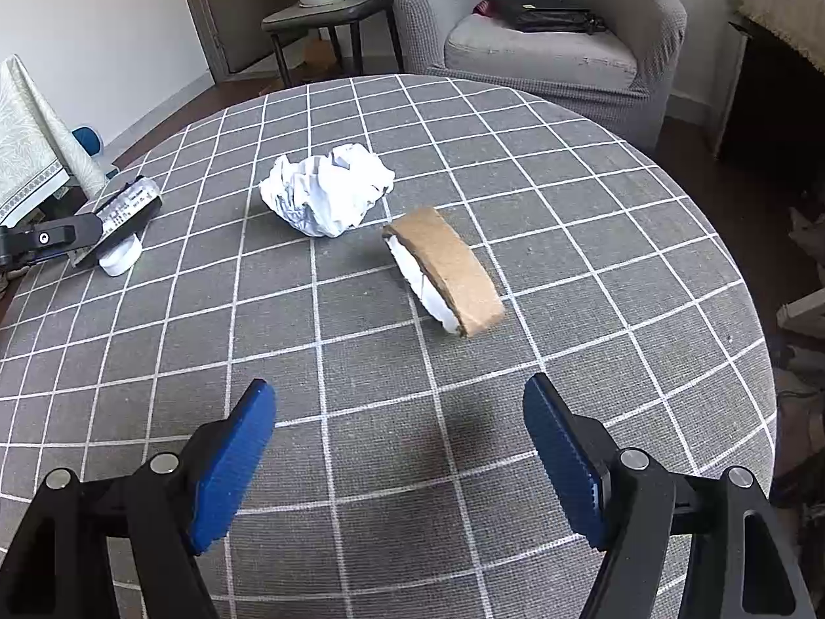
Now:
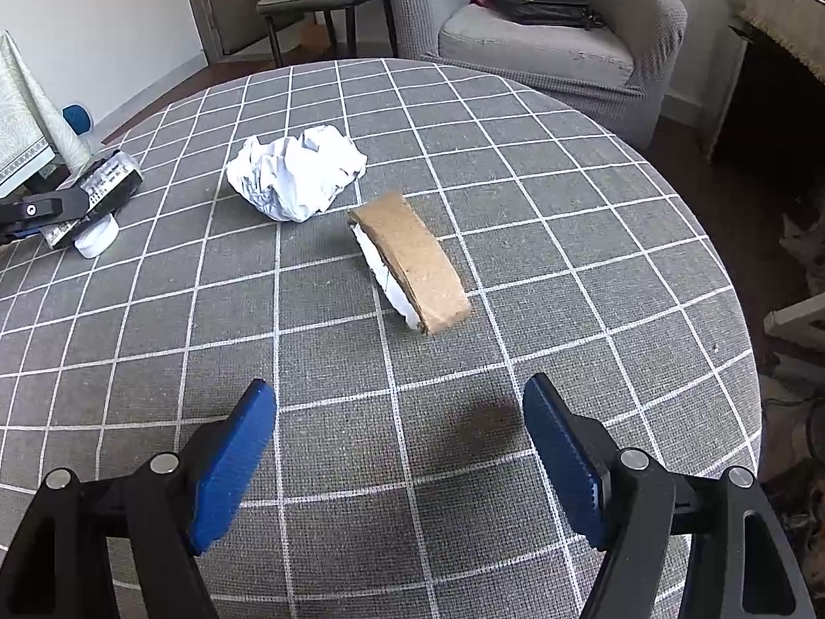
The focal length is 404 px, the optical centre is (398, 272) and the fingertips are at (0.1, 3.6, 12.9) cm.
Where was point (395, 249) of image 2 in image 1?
[433, 259]
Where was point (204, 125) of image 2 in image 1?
[226, 145]
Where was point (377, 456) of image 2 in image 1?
[424, 453]
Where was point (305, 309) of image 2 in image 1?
[345, 320]
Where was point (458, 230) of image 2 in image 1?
[485, 239]
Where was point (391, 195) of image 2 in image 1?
[423, 208]
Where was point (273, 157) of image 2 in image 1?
[306, 175]
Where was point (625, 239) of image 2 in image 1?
[640, 241]
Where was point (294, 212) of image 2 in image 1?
[328, 228]
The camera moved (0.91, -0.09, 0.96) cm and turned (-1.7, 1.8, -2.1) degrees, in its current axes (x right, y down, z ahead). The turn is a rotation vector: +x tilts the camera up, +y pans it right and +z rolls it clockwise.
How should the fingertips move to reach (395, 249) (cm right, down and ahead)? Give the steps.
In image 1: (433, 259)
Lens distortion: small
Corrected for the turn = (433, 259) rotated by (1.7, -1.8, 2.1) degrees = (421, 248)
Disparity in x = 421 − 395 = 26 px
Pixels from centre = 421 − 398 = 23 px
Depth = (focal length × move right − pixels from centre × move ahead) ÷ disparity = (404 × 0.91 − 23 × 0.96) ÷ 26 = (367.64 − 22.08) ÷ 26 = 345.56 ÷ 26 = 13.3 cm
Right of the camera = (x − centre x) × depth ÷ focal length = (395 − 398) × 13.3 ÷ 404 = -0.1 cm
Down from the camera = (y − centre y) × depth ÷ focal length = (249 − 272) × 13.3 ÷ 404 = -0.8 cm
Offset = (right, down, depth) − fingertips = (-0.1, -0.8, 13.3) − (0.1, 3.6, 12.9) = (-0.2, -4.4, 0.4) cm
Is that point where the fingertips would close? no
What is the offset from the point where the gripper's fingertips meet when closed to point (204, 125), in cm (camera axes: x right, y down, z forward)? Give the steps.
In image 1: (226, 145)
Lens distortion: too large to triangulate
Depth ≈ 28.2 cm
Right of the camera ≈ -15.6 cm
Down from the camera ≈ -11.8 cm
Offset = (right, down, depth) − fingertips = (-15.6, -11.8, 28.2) − (0.1, 3.6, 12.9) = (-15.7, -15.4, 15.3) cm
Is that point where the fingertips would close? no
